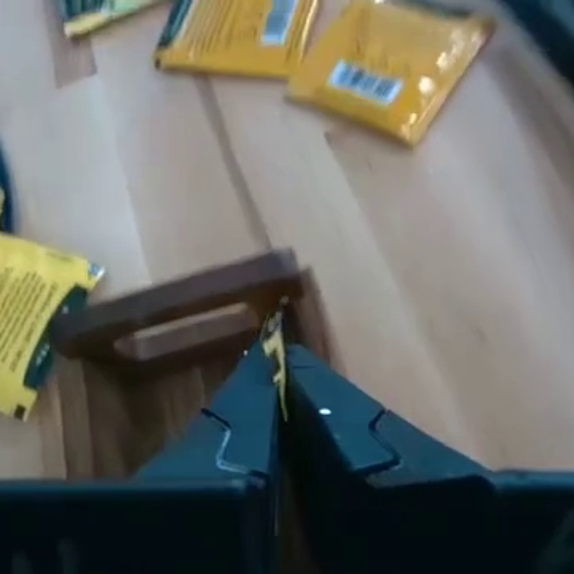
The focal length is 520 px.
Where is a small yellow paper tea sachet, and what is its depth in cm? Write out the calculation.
Pixel: (391, 56)
Edges: (325, 33), (456, 84)
Apparent size = √((456 − 325)² + (84 − 33)²) = 141 px
Real size ≈ 6.4 cm
Depth = focal length × real size / apparent size = 520 × 6.4 / 141 = 23.6 cm
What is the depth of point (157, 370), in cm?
18.7
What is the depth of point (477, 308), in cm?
18.1
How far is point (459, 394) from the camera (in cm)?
17.1
